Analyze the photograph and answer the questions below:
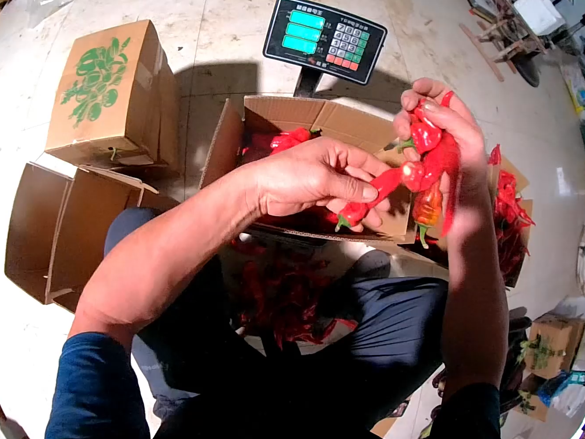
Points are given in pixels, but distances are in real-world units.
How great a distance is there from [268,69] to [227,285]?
679mm

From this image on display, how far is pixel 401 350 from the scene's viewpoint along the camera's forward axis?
0.334 metres

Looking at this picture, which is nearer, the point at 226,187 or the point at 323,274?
the point at 226,187

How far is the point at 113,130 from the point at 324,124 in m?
0.389

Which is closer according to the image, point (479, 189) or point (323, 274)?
point (479, 189)

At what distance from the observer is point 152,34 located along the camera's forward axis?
0.419m

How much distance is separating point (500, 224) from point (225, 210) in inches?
27.15

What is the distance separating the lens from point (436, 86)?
0.228 metres

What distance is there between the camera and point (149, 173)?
23.20 inches

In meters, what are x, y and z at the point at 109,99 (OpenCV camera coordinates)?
(-0.337, -0.220, 0.378)

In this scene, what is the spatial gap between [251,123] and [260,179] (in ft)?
0.918

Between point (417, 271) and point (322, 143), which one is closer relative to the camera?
point (322, 143)

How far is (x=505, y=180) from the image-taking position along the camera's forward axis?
1.905 feet

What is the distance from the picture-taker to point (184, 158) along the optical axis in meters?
0.737

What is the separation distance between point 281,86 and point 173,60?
387 mm

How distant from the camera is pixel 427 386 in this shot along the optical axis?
34.0 cm

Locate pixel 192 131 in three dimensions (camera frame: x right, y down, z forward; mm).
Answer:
(-302, -268, 751)

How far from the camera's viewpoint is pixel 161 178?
619 millimetres

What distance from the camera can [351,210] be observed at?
27.4 cm

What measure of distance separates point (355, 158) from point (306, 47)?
14.30 inches

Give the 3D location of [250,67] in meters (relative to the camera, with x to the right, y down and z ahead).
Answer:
(-0.138, -0.497, 0.780)
